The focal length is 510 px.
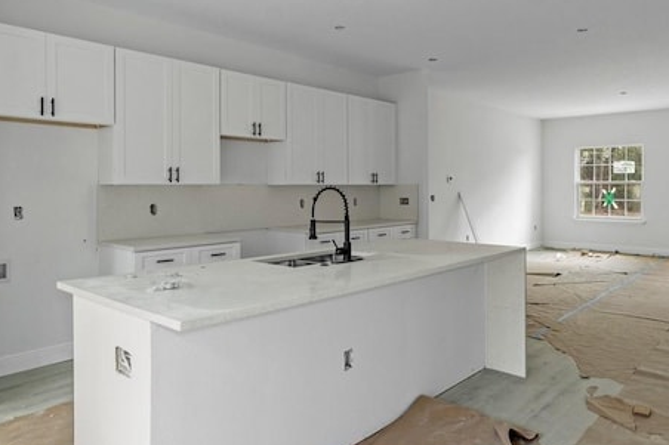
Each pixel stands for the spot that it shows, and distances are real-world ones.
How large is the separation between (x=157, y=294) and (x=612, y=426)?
2.46 meters

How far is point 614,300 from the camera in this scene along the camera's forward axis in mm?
5518

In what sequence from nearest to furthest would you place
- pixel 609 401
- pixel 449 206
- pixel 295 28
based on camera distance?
pixel 609 401 < pixel 295 28 < pixel 449 206

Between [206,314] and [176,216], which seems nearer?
[206,314]

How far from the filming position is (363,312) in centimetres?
266

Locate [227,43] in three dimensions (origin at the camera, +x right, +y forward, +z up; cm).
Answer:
(-103, 491, 173)

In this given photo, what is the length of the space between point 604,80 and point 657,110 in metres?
3.18

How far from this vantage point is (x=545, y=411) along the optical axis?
2.98m

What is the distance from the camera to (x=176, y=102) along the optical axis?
426cm

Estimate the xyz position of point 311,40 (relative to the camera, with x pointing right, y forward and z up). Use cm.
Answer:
(-22, 487, 177)

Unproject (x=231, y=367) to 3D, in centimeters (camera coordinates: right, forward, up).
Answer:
(-40, 210, -57)

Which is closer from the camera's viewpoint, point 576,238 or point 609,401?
point 609,401

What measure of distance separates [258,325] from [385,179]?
4320mm

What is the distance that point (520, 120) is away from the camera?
9.46 metres

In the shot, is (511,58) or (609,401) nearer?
(609,401)

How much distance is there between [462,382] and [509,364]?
403 millimetres

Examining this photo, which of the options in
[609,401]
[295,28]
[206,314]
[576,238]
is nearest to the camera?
[206,314]

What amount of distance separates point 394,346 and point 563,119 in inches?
340

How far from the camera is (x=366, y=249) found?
141 inches

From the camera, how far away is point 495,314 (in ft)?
11.9

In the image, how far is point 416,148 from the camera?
623 cm

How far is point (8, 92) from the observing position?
3416 millimetres

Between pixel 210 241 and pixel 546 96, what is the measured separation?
18.7 ft
